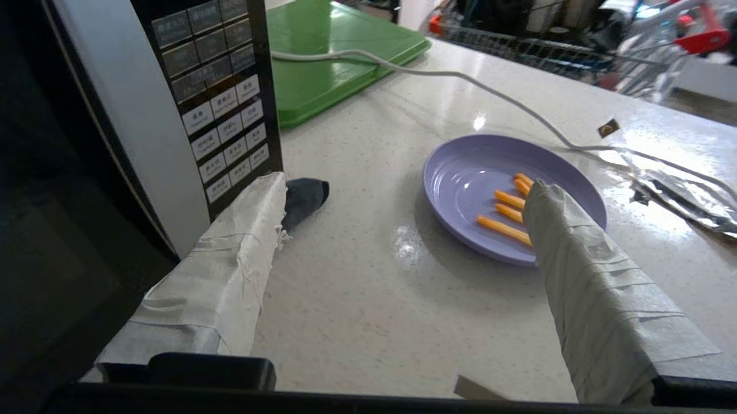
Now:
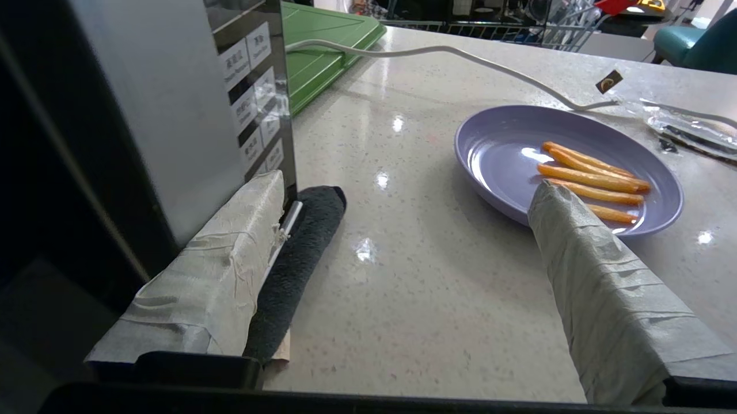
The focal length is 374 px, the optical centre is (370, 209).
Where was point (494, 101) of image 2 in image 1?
[497, 128]
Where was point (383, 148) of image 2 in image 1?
[377, 152]
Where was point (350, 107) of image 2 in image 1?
[368, 113]
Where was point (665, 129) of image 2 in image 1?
[650, 182]
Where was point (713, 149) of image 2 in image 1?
[688, 209]
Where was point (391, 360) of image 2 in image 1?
[310, 298]
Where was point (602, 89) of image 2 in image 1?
[602, 134]
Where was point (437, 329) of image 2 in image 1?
[350, 288]
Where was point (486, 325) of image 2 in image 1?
[386, 295]
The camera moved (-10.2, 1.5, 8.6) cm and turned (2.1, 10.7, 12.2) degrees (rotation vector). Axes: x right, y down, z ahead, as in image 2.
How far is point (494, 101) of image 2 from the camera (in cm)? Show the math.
Match in image 1: (497, 128)
Lens distortion: small
With the camera's turn undone = (497, 128) rotated by (-2.1, -10.7, -12.2) degrees = (405, 129)
Parallax in x = 405 - 494 = -89 px
Pixels from centre = 405 - 370 = 35 px
Depth = (focal length * move right - pixels from centre * move ahead) / parallax = (374 * (-10.2) - 35 * 8.6) / (-89) = (-3814.8 - 301) / (-89) = -4115.8 / (-89) = 46.2 cm
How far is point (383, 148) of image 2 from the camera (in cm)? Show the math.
Match in image 1: (377, 152)
Lens distortion: small
With the camera's turn undone = (377, 152) rotated by (-2.1, -10.7, -12.2) degrees = (296, 172)
Parallax in x = 296 - 383 = -87 px
Pixels from centre = 296 - 370 = -74 px
Depth = (focal length * move right - pixels from centre * move ahead) / parallax = (374 * (-10.2) - (-74) * 8.6) / (-87) = (-3814.8 - (-636.4)) / (-87) = -3178.4 / (-87) = 36.5 cm
